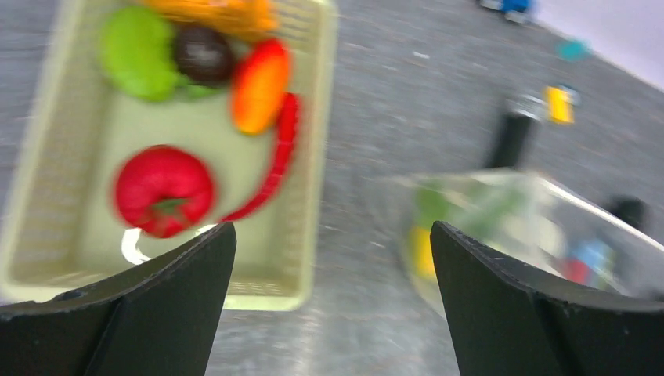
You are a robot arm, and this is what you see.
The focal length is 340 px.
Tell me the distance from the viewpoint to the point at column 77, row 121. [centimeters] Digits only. 28.5
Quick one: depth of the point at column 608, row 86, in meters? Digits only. 0.576
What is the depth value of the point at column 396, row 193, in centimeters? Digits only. 41.1
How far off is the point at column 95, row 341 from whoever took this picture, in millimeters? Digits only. 62
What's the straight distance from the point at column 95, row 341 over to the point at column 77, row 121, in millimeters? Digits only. 296
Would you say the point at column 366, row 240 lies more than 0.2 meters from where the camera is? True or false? True
